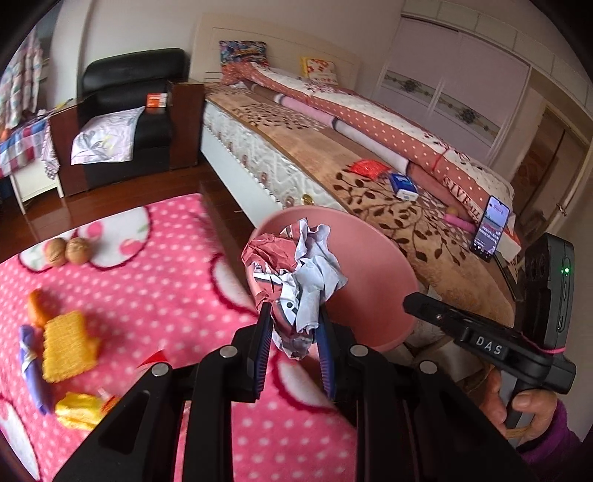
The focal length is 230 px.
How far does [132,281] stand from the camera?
20.6 cm

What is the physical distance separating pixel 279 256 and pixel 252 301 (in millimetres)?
112

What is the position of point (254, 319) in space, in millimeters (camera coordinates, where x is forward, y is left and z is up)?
(212, 39, -65)

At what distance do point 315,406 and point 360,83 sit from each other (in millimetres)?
2991

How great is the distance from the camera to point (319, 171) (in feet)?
1.727

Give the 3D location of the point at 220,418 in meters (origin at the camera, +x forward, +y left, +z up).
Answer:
(0.046, 0.019, -0.044)

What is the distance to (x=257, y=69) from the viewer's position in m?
1.024

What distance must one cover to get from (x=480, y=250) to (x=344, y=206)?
1.160ft

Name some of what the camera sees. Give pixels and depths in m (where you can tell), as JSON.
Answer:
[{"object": "bed", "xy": [297, 148], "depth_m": 0.582}, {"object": "blue box", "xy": [402, 185], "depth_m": 0.467}, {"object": "red packet", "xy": [367, 169], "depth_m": 0.494}, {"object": "pink dotted rug", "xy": [148, 282], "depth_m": 0.212}, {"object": "black armchair", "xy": [152, 128], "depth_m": 0.905}, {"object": "phone", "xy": [491, 230]}]

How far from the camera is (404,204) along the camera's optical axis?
18.21 inches

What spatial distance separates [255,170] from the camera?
2.518 ft

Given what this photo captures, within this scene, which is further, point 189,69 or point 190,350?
point 189,69

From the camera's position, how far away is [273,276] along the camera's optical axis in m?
0.123

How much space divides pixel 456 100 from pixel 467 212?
2.283m

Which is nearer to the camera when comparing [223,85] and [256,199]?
[256,199]

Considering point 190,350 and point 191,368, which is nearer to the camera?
point 191,368

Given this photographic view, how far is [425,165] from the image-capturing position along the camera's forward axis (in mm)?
498

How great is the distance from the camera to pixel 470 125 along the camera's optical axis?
157.3cm
